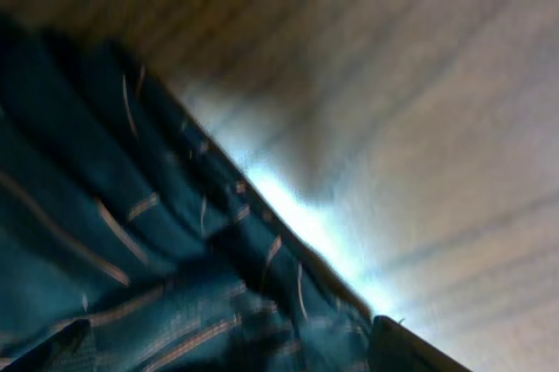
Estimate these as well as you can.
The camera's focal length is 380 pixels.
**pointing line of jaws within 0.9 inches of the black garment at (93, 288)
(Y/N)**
N.

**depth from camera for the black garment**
About 4.7 inches.

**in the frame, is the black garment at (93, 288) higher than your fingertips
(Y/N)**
Y.

